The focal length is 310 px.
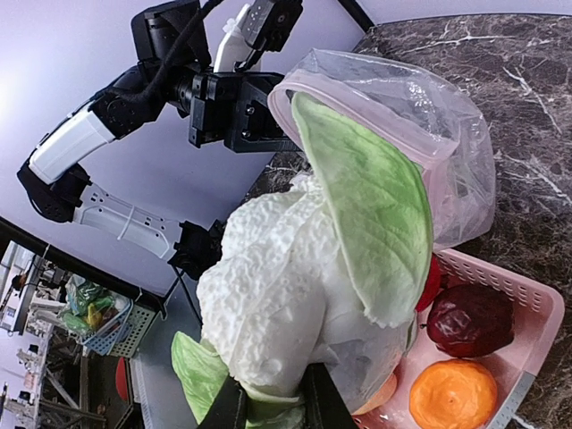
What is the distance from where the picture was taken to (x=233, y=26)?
0.714 ft

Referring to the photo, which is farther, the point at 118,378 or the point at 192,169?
the point at 118,378

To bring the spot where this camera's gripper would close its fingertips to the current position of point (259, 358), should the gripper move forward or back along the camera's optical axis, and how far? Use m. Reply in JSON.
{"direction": "back", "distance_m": 0.028}

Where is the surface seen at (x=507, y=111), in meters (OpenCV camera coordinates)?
(0.326, -0.148, 0.334)

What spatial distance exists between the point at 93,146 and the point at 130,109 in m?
0.085

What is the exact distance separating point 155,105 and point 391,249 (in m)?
0.302

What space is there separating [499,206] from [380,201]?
1.064 feet

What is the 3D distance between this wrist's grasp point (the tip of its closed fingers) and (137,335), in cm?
86.0

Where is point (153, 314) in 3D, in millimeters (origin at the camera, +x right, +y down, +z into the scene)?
(-356, 283, 795)

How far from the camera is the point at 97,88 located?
1.855 feet

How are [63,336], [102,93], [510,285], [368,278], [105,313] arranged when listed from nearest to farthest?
[368,278] → [510,285] → [102,93] → [105,313] → [63,336]

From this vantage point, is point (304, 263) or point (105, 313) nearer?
point (304, 263)

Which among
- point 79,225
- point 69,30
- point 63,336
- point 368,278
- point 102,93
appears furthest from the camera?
point 63,336

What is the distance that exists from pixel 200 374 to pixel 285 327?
0.046 m

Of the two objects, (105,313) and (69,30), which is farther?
(105,313)

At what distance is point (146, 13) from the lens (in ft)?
0.745

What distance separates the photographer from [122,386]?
1378 mm

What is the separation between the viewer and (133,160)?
0.654 m

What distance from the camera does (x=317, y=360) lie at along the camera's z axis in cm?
7.4

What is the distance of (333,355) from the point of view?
75 mm

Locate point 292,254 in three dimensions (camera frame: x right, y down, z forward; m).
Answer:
(0.004, 0.010, 0.075)

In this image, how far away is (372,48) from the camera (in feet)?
2.202

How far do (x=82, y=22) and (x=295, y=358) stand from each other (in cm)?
76.8

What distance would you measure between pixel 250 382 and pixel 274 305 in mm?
20

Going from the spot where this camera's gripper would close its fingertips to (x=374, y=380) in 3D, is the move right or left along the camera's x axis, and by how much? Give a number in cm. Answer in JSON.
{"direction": "right", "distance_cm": 3.0}

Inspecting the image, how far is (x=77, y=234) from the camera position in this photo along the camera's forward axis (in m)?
0.650

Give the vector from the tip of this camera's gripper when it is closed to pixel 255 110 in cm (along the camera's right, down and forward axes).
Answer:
(-1.9, -13.7, 14.6)
